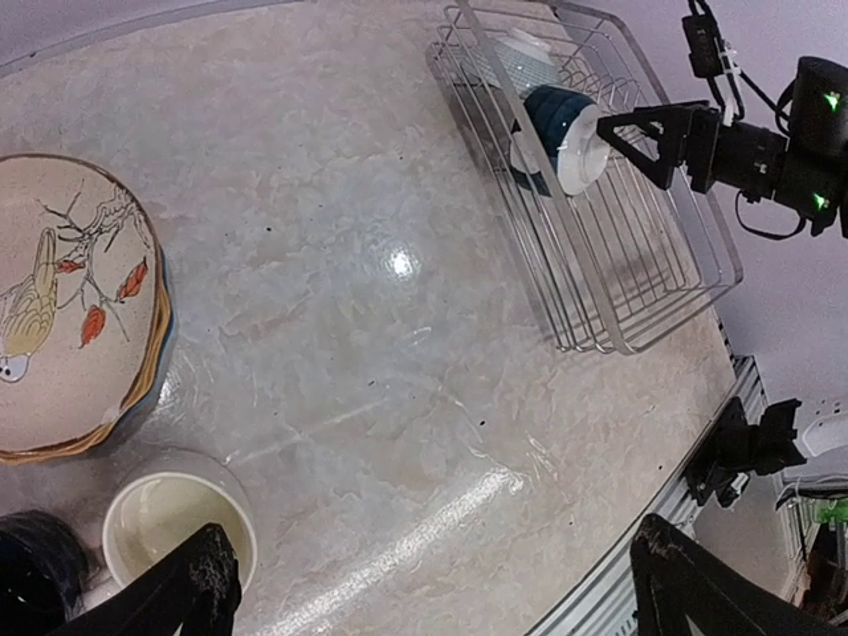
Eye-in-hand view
**Is the cream patterned plate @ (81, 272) less than 500 mm from where the fingers end?**
yes

